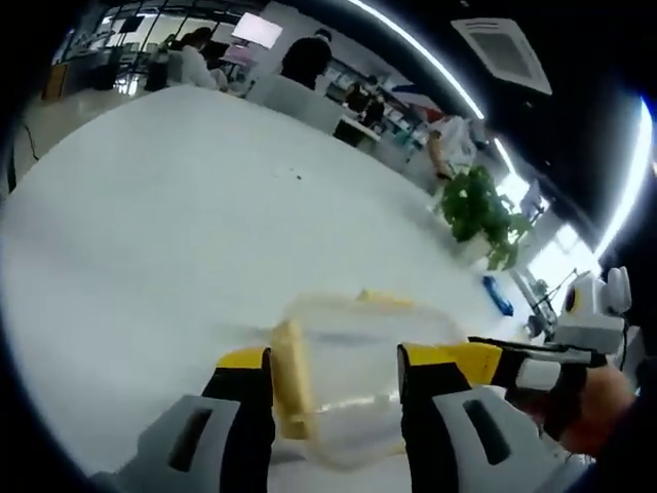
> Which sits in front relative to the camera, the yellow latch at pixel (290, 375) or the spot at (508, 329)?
the yellow latch at pixel (290, 375)
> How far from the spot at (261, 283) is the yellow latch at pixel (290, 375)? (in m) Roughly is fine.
approximately 0.12 m
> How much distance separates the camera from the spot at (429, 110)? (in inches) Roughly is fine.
approximately 152 in
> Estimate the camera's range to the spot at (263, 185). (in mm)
approximately 319 mm
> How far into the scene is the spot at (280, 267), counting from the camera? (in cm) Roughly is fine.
approximately 23 cm
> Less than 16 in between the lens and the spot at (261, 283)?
yes
